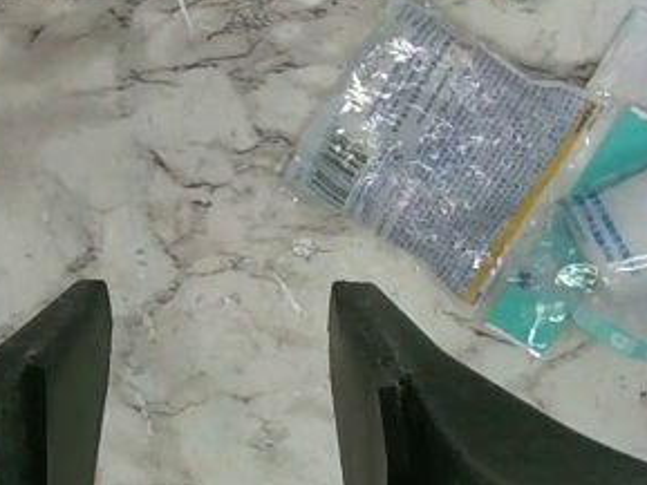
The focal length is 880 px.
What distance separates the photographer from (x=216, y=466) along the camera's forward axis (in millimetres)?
329

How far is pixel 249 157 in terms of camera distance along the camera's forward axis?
294 millimetres

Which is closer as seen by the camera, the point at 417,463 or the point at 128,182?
the point at 417,463

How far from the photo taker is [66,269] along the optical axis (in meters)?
0.324

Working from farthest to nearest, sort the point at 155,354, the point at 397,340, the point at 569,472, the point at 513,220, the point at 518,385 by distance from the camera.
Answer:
the point at 155,354
the point at 518,385
the point at 513,220
the point at 397,340
the point at 569,472

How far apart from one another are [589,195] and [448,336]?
76 millimetres

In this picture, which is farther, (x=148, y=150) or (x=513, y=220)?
(x=148, y=150)

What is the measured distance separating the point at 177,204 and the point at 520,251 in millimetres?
116

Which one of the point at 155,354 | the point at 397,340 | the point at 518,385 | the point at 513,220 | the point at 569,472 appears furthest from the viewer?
the point at 155,354

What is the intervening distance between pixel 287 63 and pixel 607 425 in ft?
0.502

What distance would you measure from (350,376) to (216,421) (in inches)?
8.30

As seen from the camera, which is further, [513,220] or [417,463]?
[513,220]

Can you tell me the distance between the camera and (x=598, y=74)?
254mm

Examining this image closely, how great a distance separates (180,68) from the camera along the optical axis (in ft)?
0.958

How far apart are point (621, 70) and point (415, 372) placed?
0.585 feet

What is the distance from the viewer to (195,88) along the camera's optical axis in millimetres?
293

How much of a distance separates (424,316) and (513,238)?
0.043 meters

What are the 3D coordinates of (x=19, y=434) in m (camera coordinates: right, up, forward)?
(-0.031, -0.019, 0.088)

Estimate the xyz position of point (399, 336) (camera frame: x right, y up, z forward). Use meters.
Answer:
(0.010, -0.012, 0.116)

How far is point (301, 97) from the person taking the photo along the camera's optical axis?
11.20 inches

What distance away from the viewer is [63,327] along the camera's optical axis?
0.116 m

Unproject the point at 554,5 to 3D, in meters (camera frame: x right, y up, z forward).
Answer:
(0.067, 0.069, 0.258)

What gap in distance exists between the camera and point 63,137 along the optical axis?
0.310 meters
